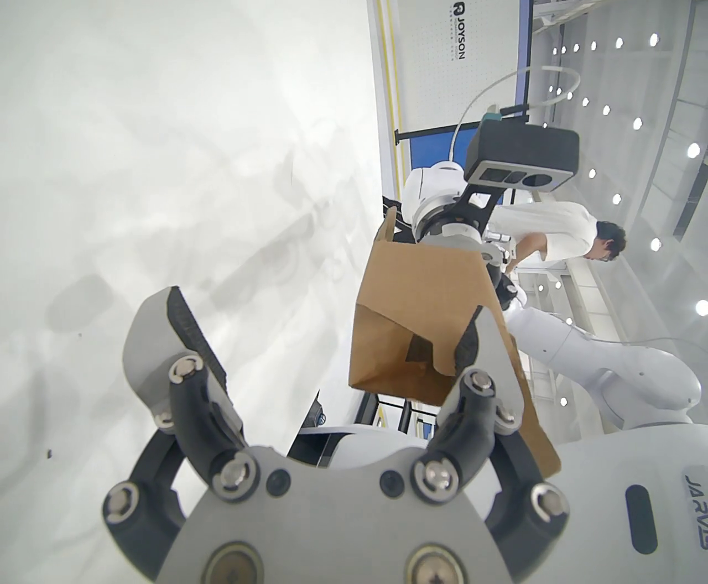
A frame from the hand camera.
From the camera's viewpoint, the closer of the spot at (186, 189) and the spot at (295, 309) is the spot at (186, 189).
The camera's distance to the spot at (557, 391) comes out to four hundred forty-seven centimetres.
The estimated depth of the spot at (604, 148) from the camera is four hundred thirty-five centimetres.
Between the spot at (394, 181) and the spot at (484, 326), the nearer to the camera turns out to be the spot at (484, 326).
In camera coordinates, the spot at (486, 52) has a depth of two hundred one centimetres.
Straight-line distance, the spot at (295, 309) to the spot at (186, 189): nineteen centimetres.
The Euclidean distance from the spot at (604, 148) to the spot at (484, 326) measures six hundred eighty-nine centimetres.
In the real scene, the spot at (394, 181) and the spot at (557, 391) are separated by four hundred sixty-five centimetres, point to point.
